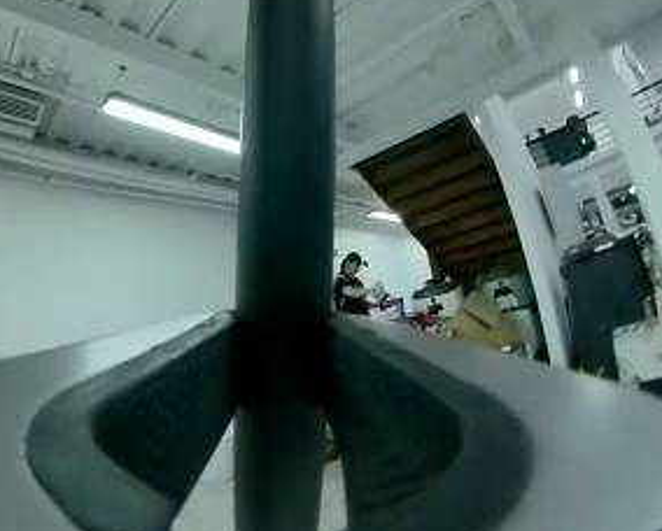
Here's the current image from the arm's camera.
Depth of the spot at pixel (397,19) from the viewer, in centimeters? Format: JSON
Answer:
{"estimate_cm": 179}
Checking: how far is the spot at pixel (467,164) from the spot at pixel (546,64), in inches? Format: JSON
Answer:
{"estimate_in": 51}
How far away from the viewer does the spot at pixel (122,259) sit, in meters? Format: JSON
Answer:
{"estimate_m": 2.82}
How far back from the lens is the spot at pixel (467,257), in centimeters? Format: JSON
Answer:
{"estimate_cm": 444}
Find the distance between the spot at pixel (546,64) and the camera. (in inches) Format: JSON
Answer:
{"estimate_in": 84}
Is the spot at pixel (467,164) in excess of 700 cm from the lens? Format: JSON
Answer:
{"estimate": false}
